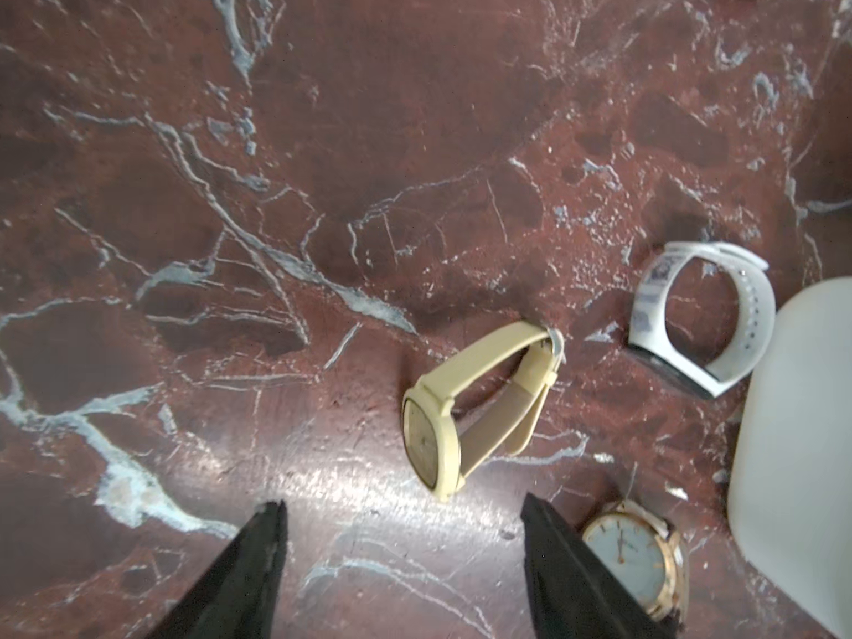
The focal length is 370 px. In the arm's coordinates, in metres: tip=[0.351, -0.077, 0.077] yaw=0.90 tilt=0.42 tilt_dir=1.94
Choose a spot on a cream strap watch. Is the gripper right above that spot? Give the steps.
Cream strap watch: pixel (422, 440)
Going straight down, the gripper lands at: (371, 418)
Gap right in the picture ≈ 0.016 m
Gap up in the picture ≈ -0.003 m
Picture right, in the arm's axes = (cos(yaw), sin(yaw)) = (cos(0.90), sin(0.90)) = (0.622, 0.783)
Picture up, in the arm's axes = (-sin(yaw), cos(yaw)) = (-0.783, 0.622)
Move = gap right × picture right + gap up × picture up = 0.016 × (0.622, 0.783) + (-0.003) × (-0.783, 0.622) = (0.012, 0.011) m
New position = tip + move = (0.351, -0.077) + (0.012, 0.011) = (0.363, -0.066) m
Distance to move = √(0.012² + 0.011²) = 0.016 m
Lined up (within 0.02 m)? 0.016 < 0.02, so yes
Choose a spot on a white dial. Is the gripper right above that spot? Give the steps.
White dial: pixel (626, 562)
Going straight down, the gripper lands at: (371, 418)
Gap right in the picture ≈ 0.106 m
Gap up in the picture ≈ -0.061 m
Picture right, in the arm's axes = (cos(yaw), sin(yaw)) = (cos(0.90), sin(0.90)) = (0.622, 0.783)
Picture up, in the arm's axes = (-sin(yaw), cos(yaw)) = (-0.783, 0.622)
Move = gap right × picture right + gap up × picture up = 0.106 × (0.622, 0.783) + (-0.061) × (-0.783, 0.622) = (0.114, 0.045) m
New position = tip + move = (0.351, -0.077) + (0.114, 0.045) = (0.465, -0.032) m
Distance to move = √(0.114² + 0.045²) = 0.123 m
Lined up (within 0.02 m)? 0.123 ≥ 0.02, so no
